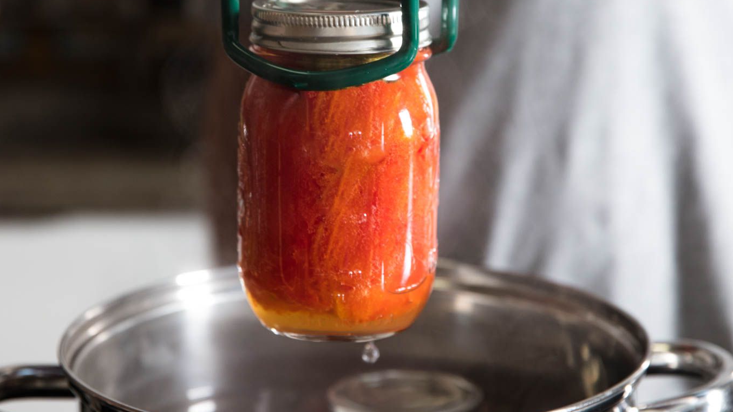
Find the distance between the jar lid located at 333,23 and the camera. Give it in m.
0.584 meters

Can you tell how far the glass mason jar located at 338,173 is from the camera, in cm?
60.4 centimeters

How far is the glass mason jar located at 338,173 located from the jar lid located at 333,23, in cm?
6.2 centimeters

